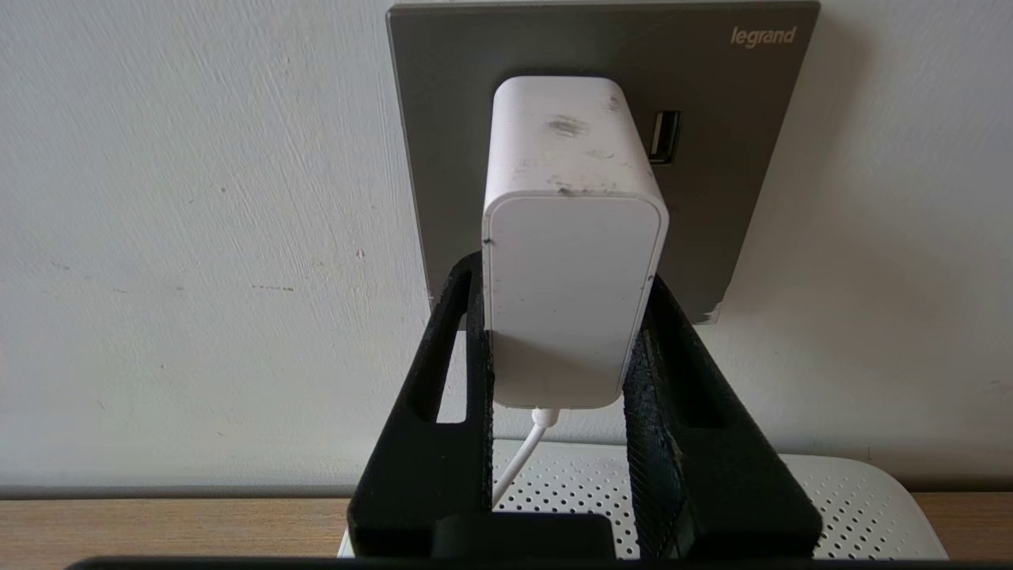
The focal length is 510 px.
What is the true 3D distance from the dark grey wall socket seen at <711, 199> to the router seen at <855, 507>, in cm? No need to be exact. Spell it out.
Fifteen centimetres
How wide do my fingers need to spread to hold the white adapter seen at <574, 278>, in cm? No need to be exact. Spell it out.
Three centimetres
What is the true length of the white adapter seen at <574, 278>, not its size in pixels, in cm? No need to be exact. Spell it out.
Seven centimetres
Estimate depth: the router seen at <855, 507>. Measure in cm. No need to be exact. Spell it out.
Twenty centimetres
